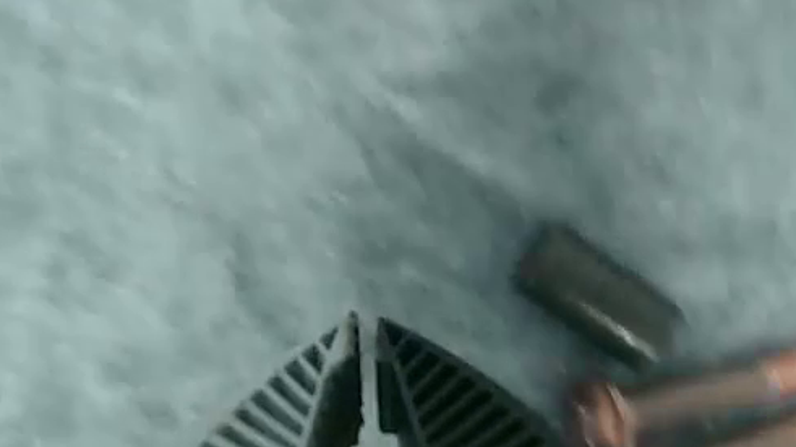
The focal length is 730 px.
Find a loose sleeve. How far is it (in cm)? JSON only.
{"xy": [597, 293], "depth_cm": 16.1}
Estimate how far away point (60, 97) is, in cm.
15.7
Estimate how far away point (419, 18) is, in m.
0.160
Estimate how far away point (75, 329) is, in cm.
16.3
